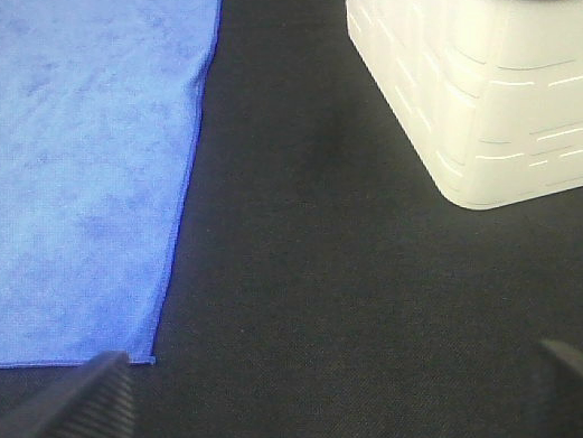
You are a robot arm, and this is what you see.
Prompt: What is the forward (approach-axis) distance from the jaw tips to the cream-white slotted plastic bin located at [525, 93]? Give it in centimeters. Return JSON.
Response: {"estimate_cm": 24.7}

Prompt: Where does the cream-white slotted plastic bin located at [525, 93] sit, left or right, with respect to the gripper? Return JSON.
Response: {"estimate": "right"}

